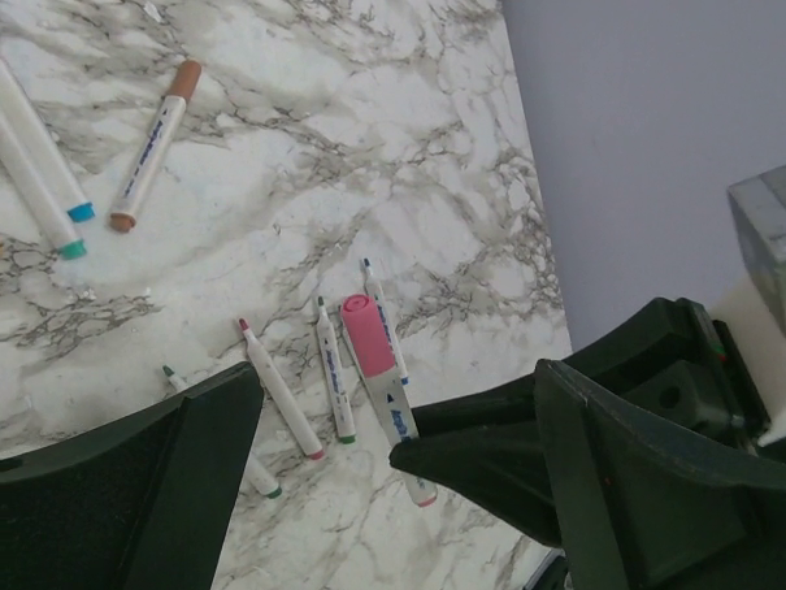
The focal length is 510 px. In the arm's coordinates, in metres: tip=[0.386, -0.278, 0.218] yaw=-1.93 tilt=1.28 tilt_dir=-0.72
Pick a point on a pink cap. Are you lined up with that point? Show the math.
Pink cap: pixel (359, 311)
Going straight down, the gripper lands at: (123, 400)
Gap right in the image ≈ 0.005 m
Gap up in the image ≈ 0.022 m
Image right, in the arm's axes = (cos(yaw), sin(yaw)) = (cos(-1.93), sin(-1.93)) = (-0.352, -0.936)
Image up, in the arm's axes = (-sin(yaw), cos(yaw)) = (0.936, -0.352)
Move = gap right × image right + gap up × image up = 0.005 × (-0.352, -0.936) + 0.022 × (0.936, -0.352) = (0.019, -0.012) m
Target = tip + move = (0.386, -0.278) + (0.019, -0.012) = (0.405, -0.290) m
Length of the move = √(0.019² + (-0.012)²) = 0.022 m
Lined up (within 0.02 m)? 0.022 ≥ 0.02, so no
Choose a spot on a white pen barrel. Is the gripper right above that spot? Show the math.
White pen barrel: pixel (56, 224)
Going straight down, the gripper lands at: (123, 400)
Gap right in the image ≈ -0.047 m
Gap up in the image ≈ 0.084 m
Image right, in the arm's axes = (cos(yaw), sin(yaw)) = (cos(-1.93), sin(-1.93)) = (-0.352, -0.936)
Image up, in the arm's axes = (-sin(yaw), cos(yaw)) = (0.936, -0.352)
Move = gap right × image right + gap up × image up = -0.047 × (-0.352, -0.936) + 0.084 × (0.936, -0.352) = (0.095, 0.014) m
Target = tip + move = (0.386, -0.278) + (0.095, 0.014) = (0.481, -0.264) m
Length of the move = √(0.095² + 0.014²) = 0.096 m
Lined up (within 0.02 m)? 0.096 ≥ 0.02, so no
